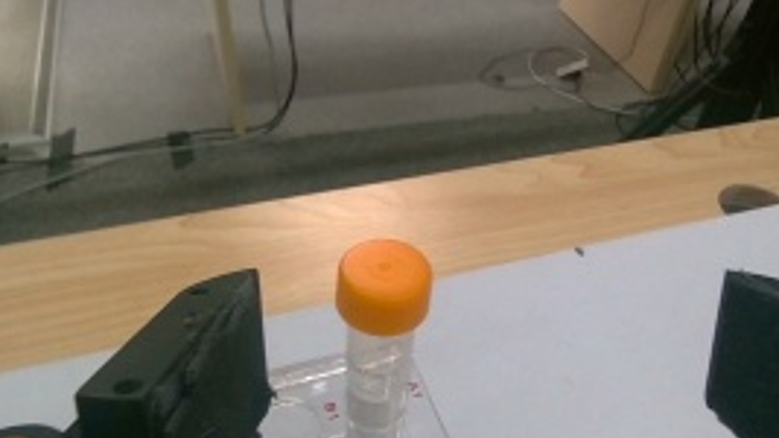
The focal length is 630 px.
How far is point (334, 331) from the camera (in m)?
0.28
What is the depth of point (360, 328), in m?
0.14
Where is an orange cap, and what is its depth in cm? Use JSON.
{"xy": [386, 267], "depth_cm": 13.8}
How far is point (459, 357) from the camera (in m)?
0.27
